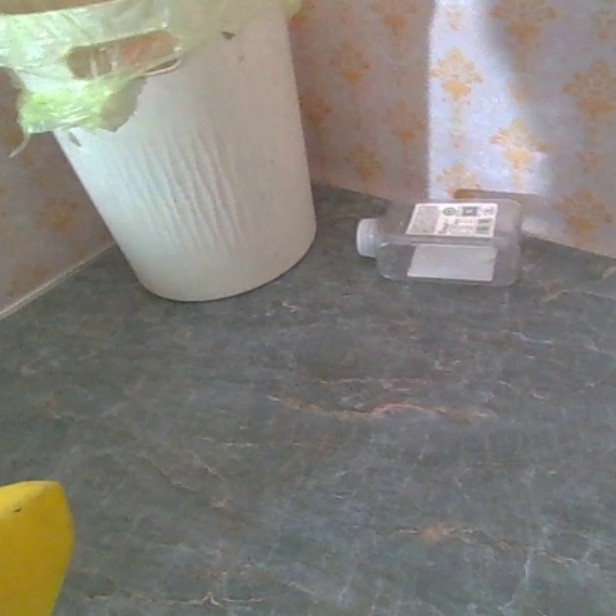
To tow the bottle seen at (451,242) toward the nearer side edge of the picture, do you pull it right? Answer: yes
Which way should I slide the crop box to centre the bin seen at (162,88), right or left? Answer: left
